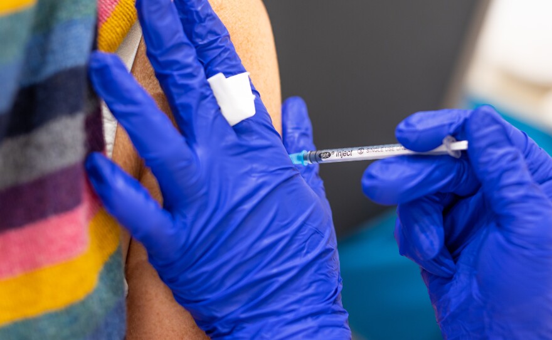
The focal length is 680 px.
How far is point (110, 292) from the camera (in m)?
0.304
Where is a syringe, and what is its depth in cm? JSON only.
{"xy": [374, 152], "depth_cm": 35.0}
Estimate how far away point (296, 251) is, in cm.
35.9
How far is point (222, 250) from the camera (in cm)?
33.7
